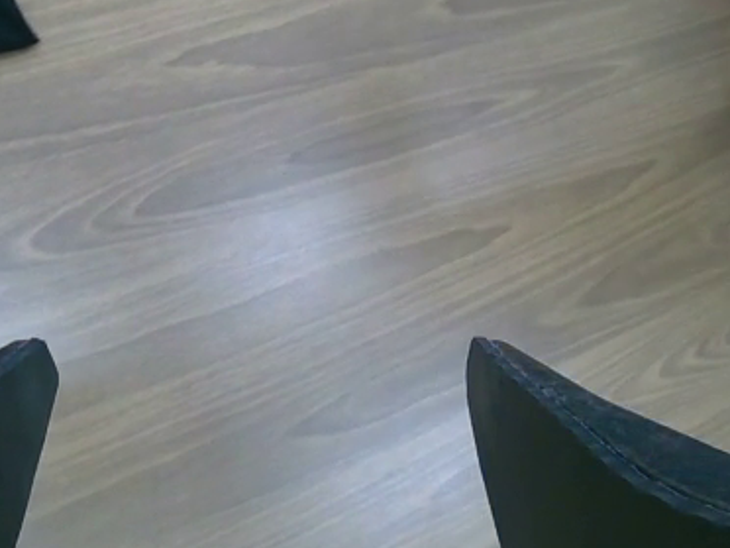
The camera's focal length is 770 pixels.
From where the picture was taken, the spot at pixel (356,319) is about 45.4 cm away.
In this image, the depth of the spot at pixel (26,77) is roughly 39.5 cm.
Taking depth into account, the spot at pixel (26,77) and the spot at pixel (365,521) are 31.0 cm apart.
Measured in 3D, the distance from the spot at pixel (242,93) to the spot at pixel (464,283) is 17.8 cm.
